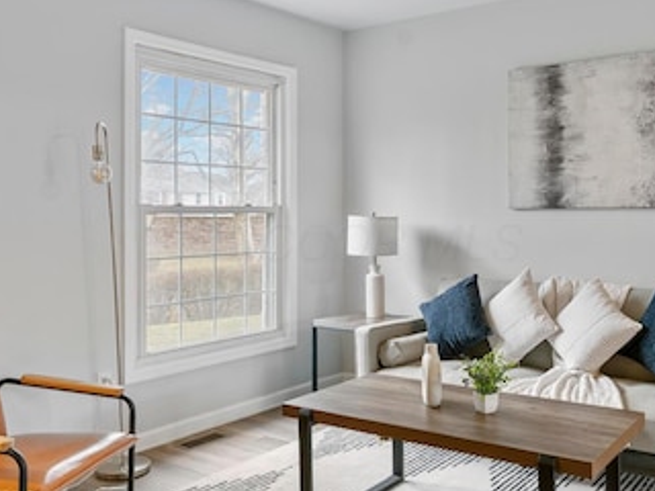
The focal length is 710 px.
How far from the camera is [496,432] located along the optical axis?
251 cm

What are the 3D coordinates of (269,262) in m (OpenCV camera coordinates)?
(-0.37, 0.12, 4.78)

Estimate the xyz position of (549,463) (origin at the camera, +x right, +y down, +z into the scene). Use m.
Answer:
(0.73, 0.71, 2.26)

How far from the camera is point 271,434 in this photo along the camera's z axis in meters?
4.14

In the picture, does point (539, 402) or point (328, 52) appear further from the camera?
point (328, 52)

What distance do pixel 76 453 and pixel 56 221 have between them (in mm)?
1224

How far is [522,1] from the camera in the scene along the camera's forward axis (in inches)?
167

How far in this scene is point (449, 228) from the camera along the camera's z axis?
4640 mm

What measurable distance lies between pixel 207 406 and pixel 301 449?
1591mm

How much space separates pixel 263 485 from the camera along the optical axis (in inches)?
133

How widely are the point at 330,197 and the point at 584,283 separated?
6.43 ft

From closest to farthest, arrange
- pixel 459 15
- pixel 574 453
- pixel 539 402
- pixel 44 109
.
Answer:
pixel 574 453
pixel 539 402
pixel 44 109
pixel 459 15

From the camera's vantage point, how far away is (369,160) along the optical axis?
5.06m

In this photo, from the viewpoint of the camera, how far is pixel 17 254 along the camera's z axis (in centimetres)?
344

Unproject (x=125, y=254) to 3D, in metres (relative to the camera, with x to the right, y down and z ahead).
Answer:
(-1.05, 0.05, 3.87)

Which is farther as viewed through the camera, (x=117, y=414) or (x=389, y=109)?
(x=389, y=109)

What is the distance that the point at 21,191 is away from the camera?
345cm

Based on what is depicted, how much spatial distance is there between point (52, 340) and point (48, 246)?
46 centimetres

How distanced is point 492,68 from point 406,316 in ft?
5.68

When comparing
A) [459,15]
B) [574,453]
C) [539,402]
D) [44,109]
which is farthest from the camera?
[459,15]

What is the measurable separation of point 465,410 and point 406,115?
8.40ft

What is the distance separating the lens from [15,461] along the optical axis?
8.79ft

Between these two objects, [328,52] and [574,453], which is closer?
[574,453]
